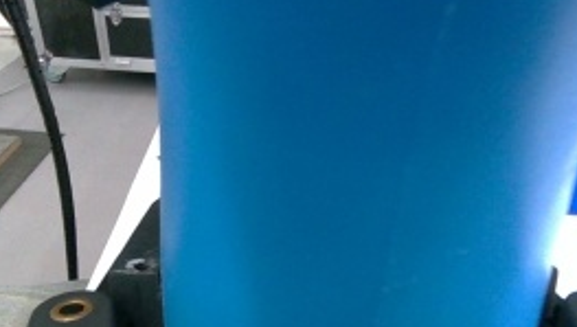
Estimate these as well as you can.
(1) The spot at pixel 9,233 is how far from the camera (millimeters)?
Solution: 1231 millimeters
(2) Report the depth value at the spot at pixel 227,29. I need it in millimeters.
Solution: 46 millimeters
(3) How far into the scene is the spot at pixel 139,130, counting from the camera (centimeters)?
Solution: 170.5 centimeters
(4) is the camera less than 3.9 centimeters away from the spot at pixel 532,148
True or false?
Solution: false
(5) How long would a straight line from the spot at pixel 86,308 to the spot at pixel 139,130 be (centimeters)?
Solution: 171.8 centimeters
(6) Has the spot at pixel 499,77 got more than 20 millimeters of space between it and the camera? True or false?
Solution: true
